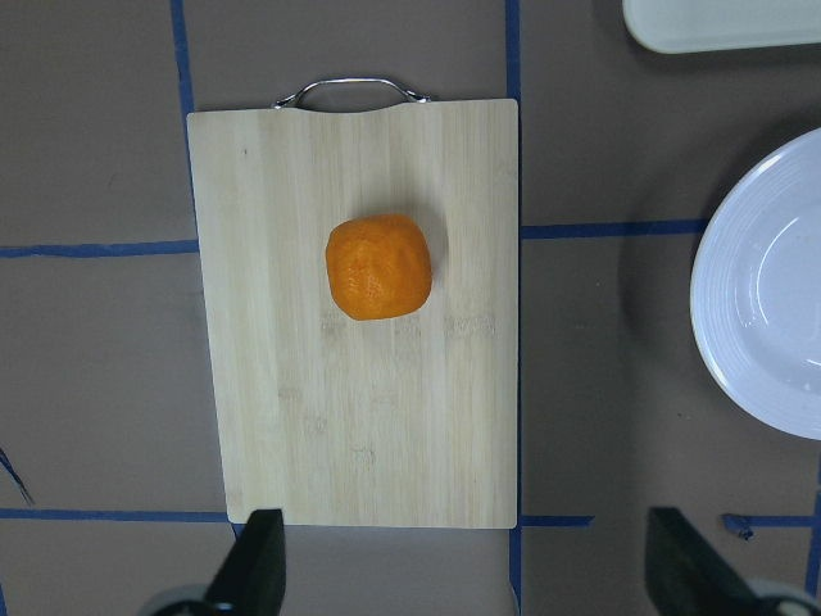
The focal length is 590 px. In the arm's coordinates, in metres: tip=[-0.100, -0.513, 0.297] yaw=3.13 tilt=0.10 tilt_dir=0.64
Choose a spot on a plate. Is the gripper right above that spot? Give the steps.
Plate: pixel (757, 270)
Spot straight below the gripper: (464, 317)
Gap right in the image ≈ 0.209 m
Gap up in the image ≈ 0.033 m
Image right, in the arm's axes = (cos(yaw), sin(yaw)) = (cos(3.13), sin(3.13)) = (-1.000, 0.012)
Image up, in the arm's axes = (-sin(yaw), cos(yaw)) = (-0.012, -1.000)
Move = gap right × image right + gap up × image up = 0.209 × (-1.000, 0.012) + 0.033 × (-0.012, -1.000) = (-0.209, -0.030) m
Target = tip + move = (-0.100, -0.513) + (-0.209, -0.030) = (-0.309, -0.543) m
Distance to move = √((-0.209)² + (-0.030)²) = 0.211 m
Lined up (within 0.02 m)? 0.211 ≥ 0.02, so no
